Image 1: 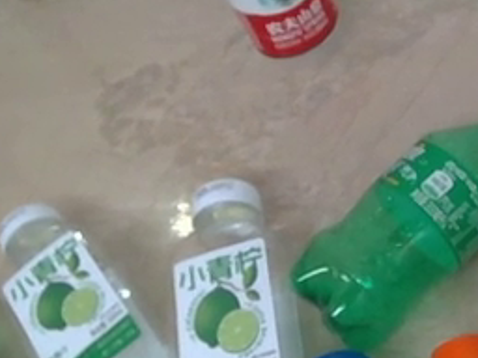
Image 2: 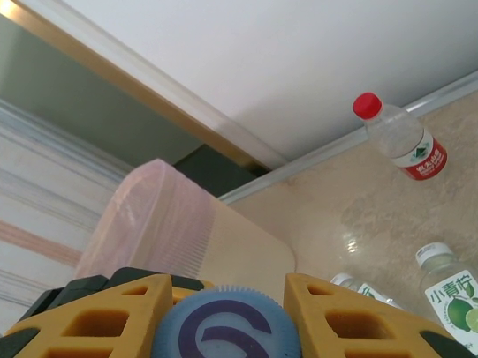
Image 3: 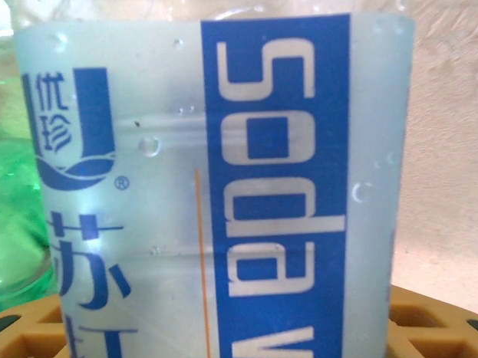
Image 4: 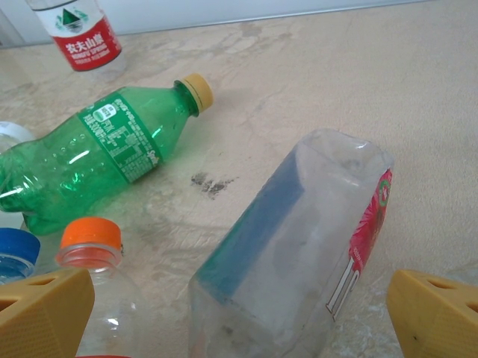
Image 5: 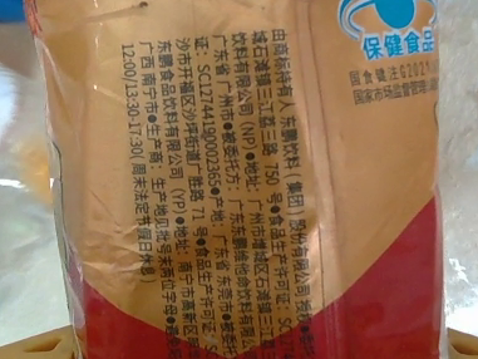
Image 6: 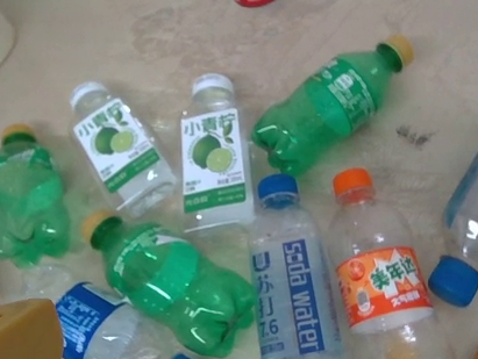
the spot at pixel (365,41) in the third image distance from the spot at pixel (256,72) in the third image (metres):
0.015
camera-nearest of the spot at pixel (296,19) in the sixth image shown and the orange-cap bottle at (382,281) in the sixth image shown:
orange-cap bottle at (382,281) in the sixth image shown
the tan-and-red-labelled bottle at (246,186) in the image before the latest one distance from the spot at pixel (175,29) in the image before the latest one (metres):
0.019
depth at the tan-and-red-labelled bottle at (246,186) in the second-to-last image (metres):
0.056
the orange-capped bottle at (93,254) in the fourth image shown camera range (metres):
0.151
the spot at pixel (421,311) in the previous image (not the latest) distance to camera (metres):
0.061
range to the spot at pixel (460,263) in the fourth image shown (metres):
0.148
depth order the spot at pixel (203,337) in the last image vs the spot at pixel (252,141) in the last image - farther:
spot at pixel (252,141) in the last image
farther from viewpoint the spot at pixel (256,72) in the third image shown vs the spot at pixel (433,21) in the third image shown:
spot at pixel (433,21) in the third image shown
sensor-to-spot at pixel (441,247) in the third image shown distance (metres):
0.121
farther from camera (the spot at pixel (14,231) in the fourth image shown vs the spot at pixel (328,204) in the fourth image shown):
spot at pixel (14,231) in the fourth image shown
